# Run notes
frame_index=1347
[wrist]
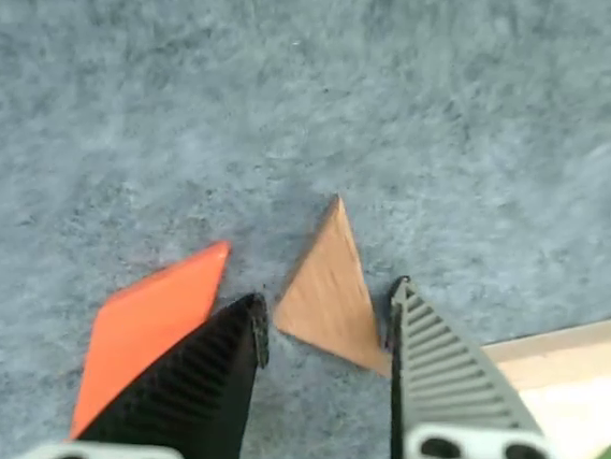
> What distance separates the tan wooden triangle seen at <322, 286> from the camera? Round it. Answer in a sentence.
The tan wooden triangle seen at <322, 286> sits 12 cm from the camera.
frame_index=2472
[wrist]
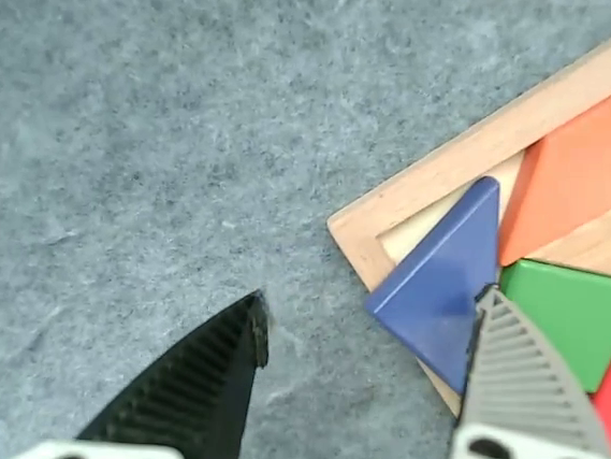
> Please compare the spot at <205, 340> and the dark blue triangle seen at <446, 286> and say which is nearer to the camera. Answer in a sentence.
Weighing the spot at <205, 340> against the dark blue triangle seen at <446, 286> for camera distance, the nearer is the spot at <205, 340>.
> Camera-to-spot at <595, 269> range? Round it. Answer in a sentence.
Relative to the camera, the spot at <595, 269> sits at a depth of 13 cm.
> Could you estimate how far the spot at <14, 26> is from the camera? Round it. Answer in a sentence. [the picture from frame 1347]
From the look of it, the spot at <14, 26> is 10 cm from the camera.
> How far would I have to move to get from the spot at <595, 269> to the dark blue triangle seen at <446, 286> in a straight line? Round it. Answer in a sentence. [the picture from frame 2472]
The distance from the spot at <595, 269> to the dark blue triangle seen at <446, 286> is 4 cm.
